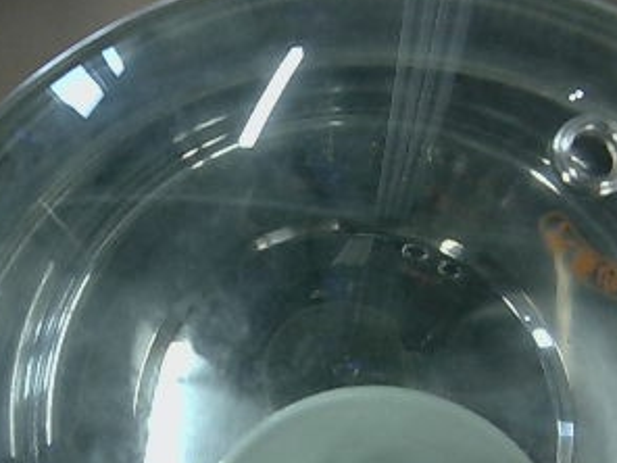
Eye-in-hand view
**What distance is the surface at column 124, row 69 from the camera at, in meters?**
0.214

**For the log: distance between the surface at column 265, row 21 and the surface at column 432, row 55, in meters?**
0.040

**i need the depth for the surface at column 151, row 140
Answer in meters.**
0.235

**Report the depth value at the surface at column 265, row 21. Answer in meters.**
0.218

**Checking: how far is the surface at column 96, row 147 from my camera right now, in meters?**
0.225

**Tell me how far into the scene the surface at column 61, row 199 sits, measured from the camera. Answer in meters.**
0.228

**Which is closest to the camera between the surface at column 432, row 55 and the surface at column 278, row 334?**
surface at column 432, row 55

**What distance separates the surface at column 61, row 199 from the surface at column 96, row 147, in meters?**
0.016

